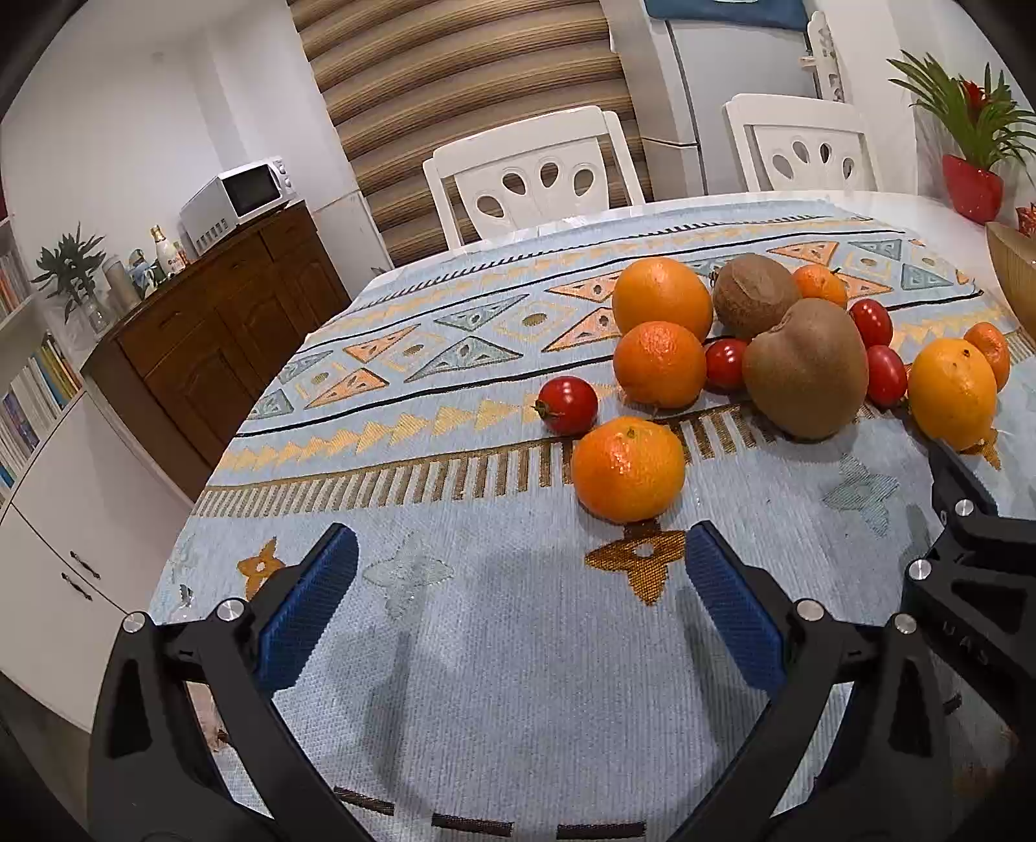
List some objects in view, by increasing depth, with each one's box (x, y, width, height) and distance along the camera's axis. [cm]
1. brown kiwi: [743, 299, 126, 141]; 12.5 cm
2. red cherry tomato: [705, 338, 42, 53]; 17.4 cm
3. brown kiwi: [713, 254, 88, 87]; 18.0 cm
4. red cherry tomato: [534, 376, 64, 60]; 18.3 cm
5. white chair: [423, 106, 222, 143]; 62.0 cm
6. brown wooden cabinet: [84, 202, 266, 297]; 83.8 cm
7. white microwave: [181, 157, 116, 98]; 106.3 cm

